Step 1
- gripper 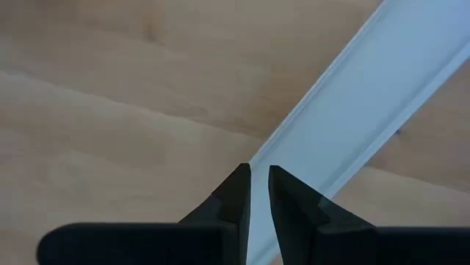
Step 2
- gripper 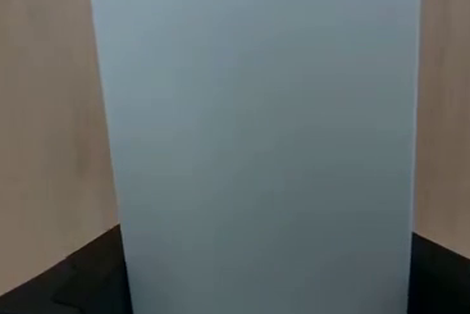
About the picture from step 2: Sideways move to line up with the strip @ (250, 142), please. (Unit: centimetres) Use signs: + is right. -0.5
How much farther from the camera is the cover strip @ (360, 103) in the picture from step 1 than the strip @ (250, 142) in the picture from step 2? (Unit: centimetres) 7.3
